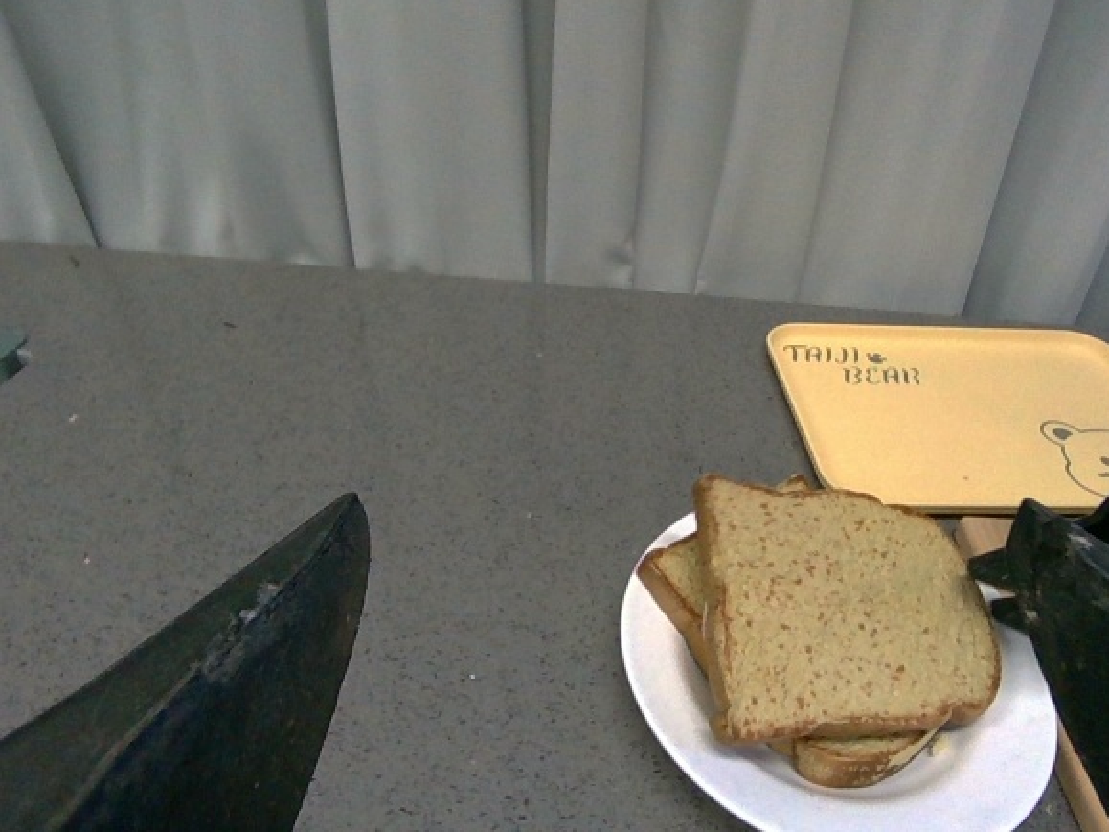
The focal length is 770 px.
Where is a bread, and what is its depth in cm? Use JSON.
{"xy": [845, 625], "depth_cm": 33.8}
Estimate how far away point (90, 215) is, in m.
0.748
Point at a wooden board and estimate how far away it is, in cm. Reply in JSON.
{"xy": [981, 535], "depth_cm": 46.2}
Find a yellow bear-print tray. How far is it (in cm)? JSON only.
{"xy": [954, 420], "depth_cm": 58.9}
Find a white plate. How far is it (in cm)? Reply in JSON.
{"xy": [985, 773], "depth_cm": 32.2}
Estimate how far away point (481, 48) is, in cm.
61.7
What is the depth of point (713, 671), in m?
0.324
